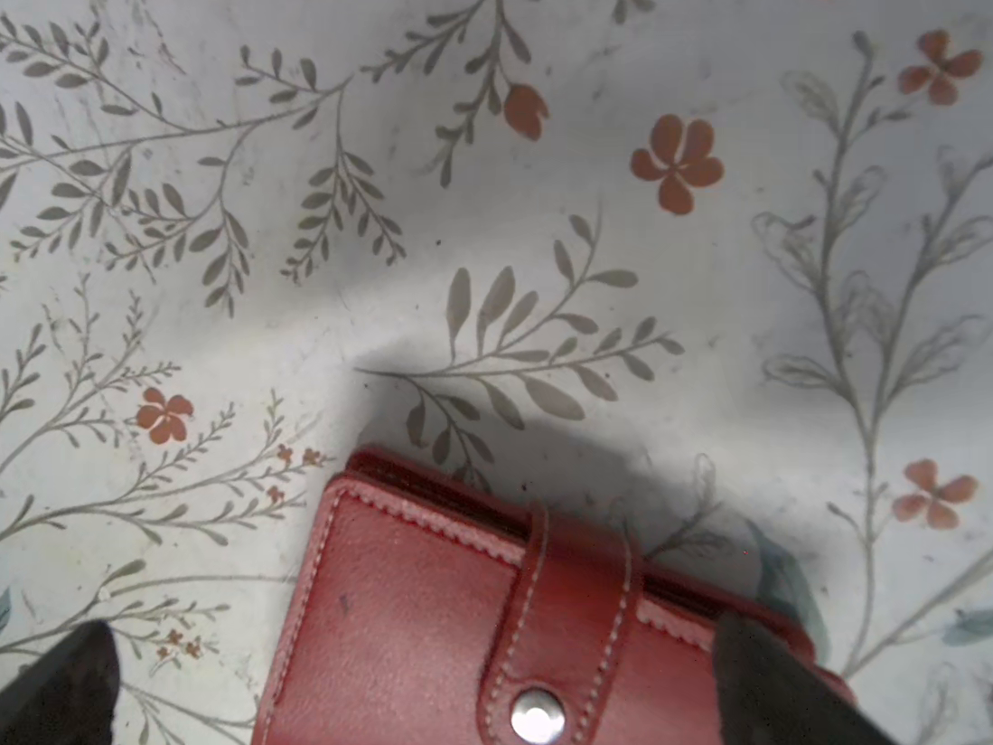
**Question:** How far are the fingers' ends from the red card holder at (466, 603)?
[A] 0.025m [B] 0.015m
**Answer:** [A] 0.025m

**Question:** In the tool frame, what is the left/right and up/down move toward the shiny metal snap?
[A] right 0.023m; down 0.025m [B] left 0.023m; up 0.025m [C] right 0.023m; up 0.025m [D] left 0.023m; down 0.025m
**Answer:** [A] right 0.023m; down 0.025m

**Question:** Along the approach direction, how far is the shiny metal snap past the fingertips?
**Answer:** 0.005m

